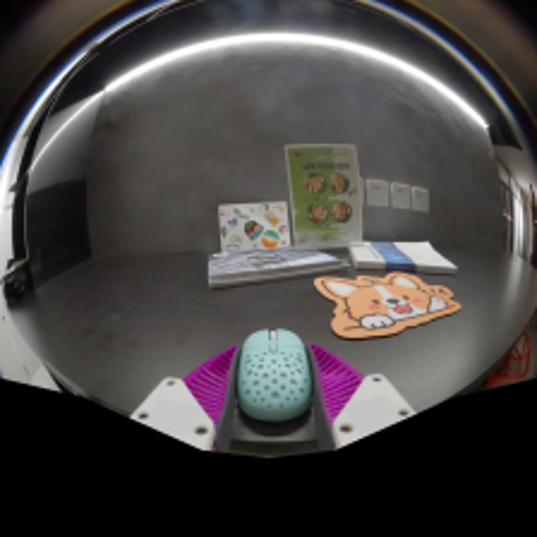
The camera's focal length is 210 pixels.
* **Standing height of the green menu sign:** 30.4 cm.
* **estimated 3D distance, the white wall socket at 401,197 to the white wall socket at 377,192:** 10.7 cm.
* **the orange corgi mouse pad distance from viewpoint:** 28.2 cm.
